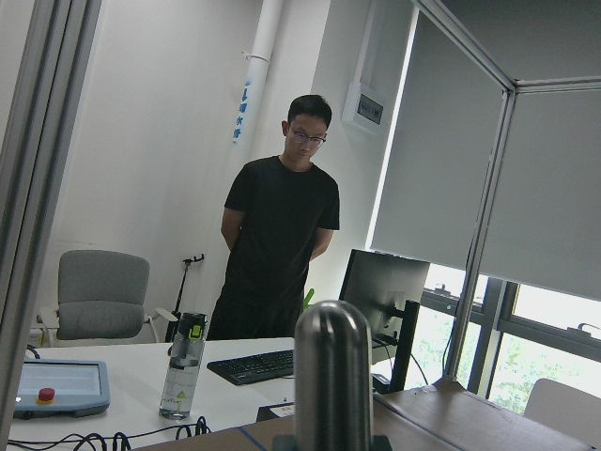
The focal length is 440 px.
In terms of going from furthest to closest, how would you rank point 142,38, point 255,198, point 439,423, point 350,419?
point 142,38 → point 255,198 → point 439,423 → point 350,419

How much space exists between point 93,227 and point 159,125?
2.279 feet

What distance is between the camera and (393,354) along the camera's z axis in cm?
134.7

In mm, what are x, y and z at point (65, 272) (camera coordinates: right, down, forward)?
(-1117, 213, 2068)

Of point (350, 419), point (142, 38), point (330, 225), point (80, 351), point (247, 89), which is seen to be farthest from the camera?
point (247, 89)

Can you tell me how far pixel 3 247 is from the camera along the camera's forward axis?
482 millimetres

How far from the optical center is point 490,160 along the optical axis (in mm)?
1316

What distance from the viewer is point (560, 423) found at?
5.791 feet

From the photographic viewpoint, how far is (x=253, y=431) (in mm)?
783

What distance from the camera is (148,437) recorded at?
0.88 meters

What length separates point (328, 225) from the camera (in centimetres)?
188.8

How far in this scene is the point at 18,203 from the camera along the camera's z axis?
1.591 feet

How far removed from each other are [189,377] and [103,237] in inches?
67.79

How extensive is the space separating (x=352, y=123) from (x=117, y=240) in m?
1.58

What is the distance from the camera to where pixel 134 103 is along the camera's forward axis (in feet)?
8.04

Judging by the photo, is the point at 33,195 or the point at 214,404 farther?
the point at 214,404

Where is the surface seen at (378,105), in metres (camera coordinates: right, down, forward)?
(0.513, -0.805, 2.877)

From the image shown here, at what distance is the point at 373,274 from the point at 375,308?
103mm

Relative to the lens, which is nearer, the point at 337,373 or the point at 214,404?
the point at 337,373

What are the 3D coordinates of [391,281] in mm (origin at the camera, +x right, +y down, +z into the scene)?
(258, 153, 1250)

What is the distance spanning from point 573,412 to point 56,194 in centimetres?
200.7

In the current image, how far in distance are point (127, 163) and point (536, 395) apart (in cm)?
236.3
